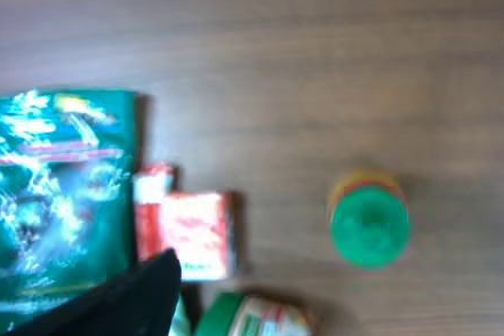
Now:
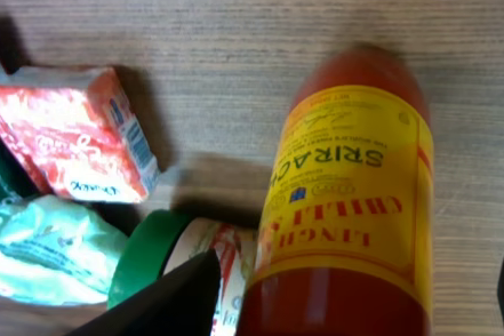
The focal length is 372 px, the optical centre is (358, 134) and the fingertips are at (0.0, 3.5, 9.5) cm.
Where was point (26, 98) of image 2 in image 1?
[182, 198]
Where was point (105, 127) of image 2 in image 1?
[221, 218]
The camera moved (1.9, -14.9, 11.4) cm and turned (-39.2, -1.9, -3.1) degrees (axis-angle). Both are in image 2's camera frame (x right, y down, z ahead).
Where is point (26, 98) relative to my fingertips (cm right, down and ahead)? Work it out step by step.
Same point in image 1: (182, 198)
Lens distortion: small
Corrected for the turn = (182, 198) rotated by (39.2, 1.9, 3.1) degrees = (178, -86)
Parallax in y = -86 - 98 = -184 px
Pixels from centre = -86 - 134 = -220 px
Depth = (focal length * move down - pixels from centre * move ahead) / parallax = (372 * (-14.9) - (-220) * 11.4) / (-184) = (-5542.8 - (-2508)) / (-184) = -3034.8 / (-184) = 16.5 cm
Right of the camera: about -14.9 cm
Down from the camera: about -1.6 cm
Offset = (right, down, depth) - fingertips = (-14.9, -1.6, 16.5) - (0.0, 3.5, 9.5) = (-14.9, -5.1, 7.0) cm
Between the fingers? no
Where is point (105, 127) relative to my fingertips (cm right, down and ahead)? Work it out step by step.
Same point in image 1: (221, 218)
Lens distortion: small
Corrected for the turn = (221, 218) rotated by (39.2, 1.9, 3.1) degrees = (226, -59)
Parallax in y = -59 - 127 = -186 px
Pixels from centre = -59 - 134 = -193 px
Depth = (focal length * move down - pixels from centre * move ahead) / parallax = (372 * (-14.9) - (-193) * 11.4) / (-186) = (-5542.8 - (-2200.2)) / (-186) = -3342.6 / (-186) = 18.0 cm
Right of the camera: about -12.4 cm
Down from the camera: about -0.4 cm
Offset = (right, down, depth) - fingertips = (-12.4, -0.4, 18.0) - (0.0, 3.5, 9.5) = (-12.4, -3.9, 8.5) cm
Between the fingers? no
